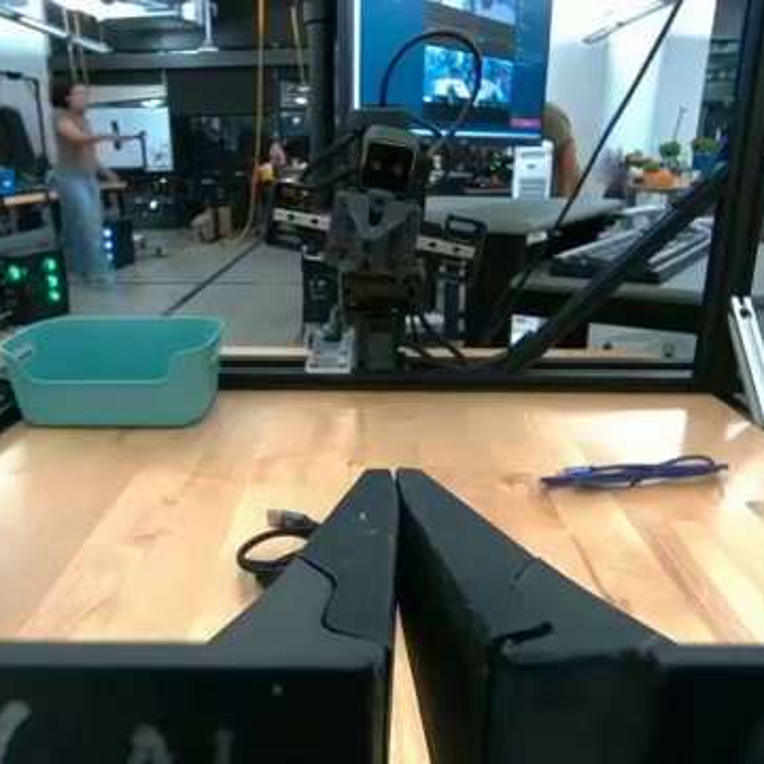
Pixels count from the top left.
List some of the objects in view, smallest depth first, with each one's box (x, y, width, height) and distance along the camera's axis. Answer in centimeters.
- blue cable: [541, 454, 187, 34]; 53.8 cm
- teal plastic basket: [0, 316, 223, 111]; 75.1 cm
- large display screen: [352, 0, 200, 142]; 121.2 cm
- black computer tower: [102, 219, 34, 51]; 553.1 cm

